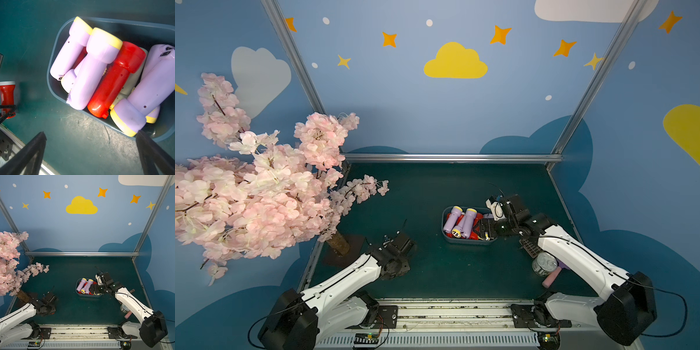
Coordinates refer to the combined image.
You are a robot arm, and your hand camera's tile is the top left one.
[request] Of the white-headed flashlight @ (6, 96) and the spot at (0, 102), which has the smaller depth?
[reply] white-headed flashlight @ (6, 96)
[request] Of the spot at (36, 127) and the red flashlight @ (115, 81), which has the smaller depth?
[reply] red flashlight @ (115, 81)
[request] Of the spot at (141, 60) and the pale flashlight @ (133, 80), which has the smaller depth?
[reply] spot at (141, 60)
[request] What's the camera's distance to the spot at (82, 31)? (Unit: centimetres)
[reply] 17.1
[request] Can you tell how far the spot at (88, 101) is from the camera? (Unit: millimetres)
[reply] 168
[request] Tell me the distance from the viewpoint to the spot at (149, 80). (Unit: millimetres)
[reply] 136
